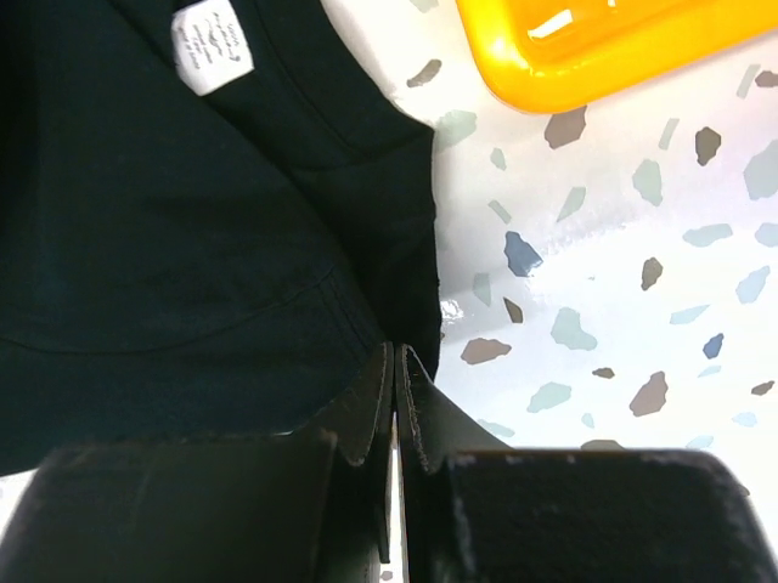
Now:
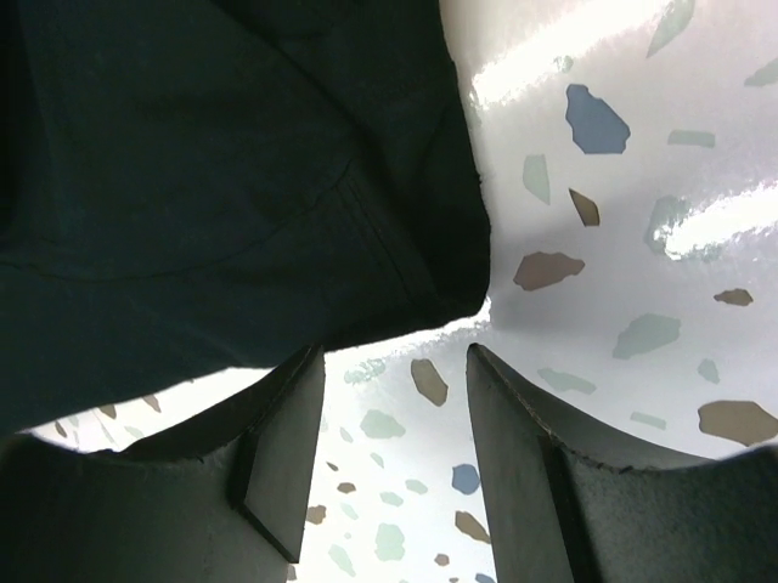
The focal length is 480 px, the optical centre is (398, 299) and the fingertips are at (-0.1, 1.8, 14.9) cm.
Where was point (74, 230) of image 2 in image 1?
[49, 301]
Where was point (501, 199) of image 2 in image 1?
[456, 301]
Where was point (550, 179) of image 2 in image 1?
[491, 289]
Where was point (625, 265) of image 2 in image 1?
[538, 349]
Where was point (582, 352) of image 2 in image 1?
[506, 408]
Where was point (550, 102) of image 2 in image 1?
[494, 240]
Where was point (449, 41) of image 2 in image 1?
[430, 191]
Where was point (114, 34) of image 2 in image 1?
[142, 145]
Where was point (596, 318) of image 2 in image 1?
[517, 384]
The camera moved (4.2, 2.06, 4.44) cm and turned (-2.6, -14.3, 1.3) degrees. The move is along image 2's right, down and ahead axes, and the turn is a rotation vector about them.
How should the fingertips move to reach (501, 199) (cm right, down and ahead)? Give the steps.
Match in image 1: (456, 301)
Lens distortion: small
With the camera's turn undone = (456, 301) rotated by (2.6, 14.3, -1.3) degrees = (584, 276)
Disparity in x = 584 - 501 = 83 px
Pixels from centre = 584 - 398 = 186 px
Depth = (focal length × move right - pixels from centre × move ahead) / disparity = (480 × 4.2 - 186 × 4.44) / 83 = (2016 - 825.84) / 83 = 1190.16 / 83 = 14.3 cm
Right of the camera = (x - centre x) × depth / focal length = (501 - 398) × 14.3 / 480 = 3.1 cm
Down from the camera = (y - centre y) × depth / focal length = (199 - 299) × 14.3 / 480 = -3.0 cm
From the fingertips = (right, down, depth) - fingertips = (3.1, -3.0, 14.3) - (-0.1, 1.8, 14.9) = (3.2, -4.8, -0.6) cm
Between the fingers? no
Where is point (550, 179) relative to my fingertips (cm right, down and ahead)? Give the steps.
Match in image 1: (491, 289)
Lens distortion: small
With the camera's turn undone = (491, 289) rotated by (2.6, 14.3, -1.3) degrees = (624, 262)
Disparity in y = 262 - 179 = 83 px
Pixels from centre = 262 - 299 = -37 px
Depth = (focal length × move down - pixels from centre × move ahead) / disparity = (480 × 2.06 - (-37) × 4.44) / 83 = (988.8 - (-164.28)) / 83 = 1153.08 / 83 = 13.9 cm
Right of the camera = (x - centre x) × depth / focal length = (550 - 398) × 13.9 / 480 = 4.4 cm
Down from the camera = (y - centre y) × depth / focal length = (179 - 299) × 13.9 / 480 = -3.5 cm
From the fingertips = (right, down, depth) - fingertips = (4.4, -3.5, 13.9) - (-0.1, 1.8, 14.9) = (4.5, -5.3, -1.0) cm
Between the fingers? no
